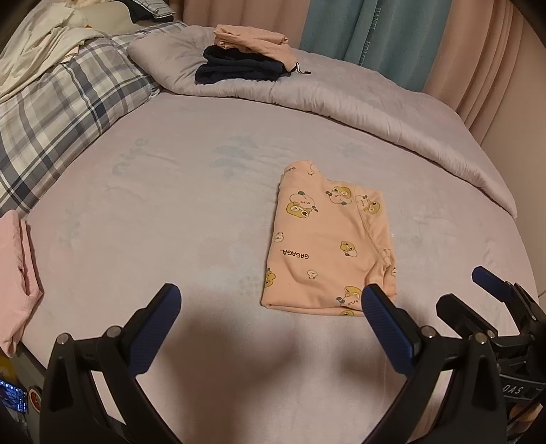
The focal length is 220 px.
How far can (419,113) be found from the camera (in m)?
0.69

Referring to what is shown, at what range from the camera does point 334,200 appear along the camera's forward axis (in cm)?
33.3

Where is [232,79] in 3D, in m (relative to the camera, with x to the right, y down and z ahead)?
(-0.122, -0.431, 0.548)

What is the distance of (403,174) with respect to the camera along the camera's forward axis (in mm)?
471

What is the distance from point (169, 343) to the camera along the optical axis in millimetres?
202

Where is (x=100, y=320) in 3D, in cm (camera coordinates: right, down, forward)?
(-22.7, 12.8, 19.4)

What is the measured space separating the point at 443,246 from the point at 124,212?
609mm

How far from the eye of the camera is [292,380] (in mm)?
198

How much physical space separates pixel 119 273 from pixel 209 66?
2.033ft

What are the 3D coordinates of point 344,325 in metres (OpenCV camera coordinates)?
(0.092, 0.132, 0.245)

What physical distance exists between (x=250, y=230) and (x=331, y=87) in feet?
1.81

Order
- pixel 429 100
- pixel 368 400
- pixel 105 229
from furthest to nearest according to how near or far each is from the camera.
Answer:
pixel 429 100 > pixel 105 229 > pixel 368 400

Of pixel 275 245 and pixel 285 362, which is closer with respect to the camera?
pixel 285 362

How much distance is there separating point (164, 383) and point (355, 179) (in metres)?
0.47

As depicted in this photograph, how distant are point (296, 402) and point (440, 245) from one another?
0.40 m

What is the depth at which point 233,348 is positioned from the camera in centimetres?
21.3

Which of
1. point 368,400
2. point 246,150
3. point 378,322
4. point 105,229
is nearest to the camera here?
point 378,322

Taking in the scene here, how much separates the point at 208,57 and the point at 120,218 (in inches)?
20.44

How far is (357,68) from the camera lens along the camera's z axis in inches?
34.73

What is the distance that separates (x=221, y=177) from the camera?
14.56 inches

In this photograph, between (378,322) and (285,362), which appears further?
(285,362)

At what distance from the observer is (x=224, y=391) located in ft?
0.59

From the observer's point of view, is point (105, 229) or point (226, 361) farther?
point (105, 229)
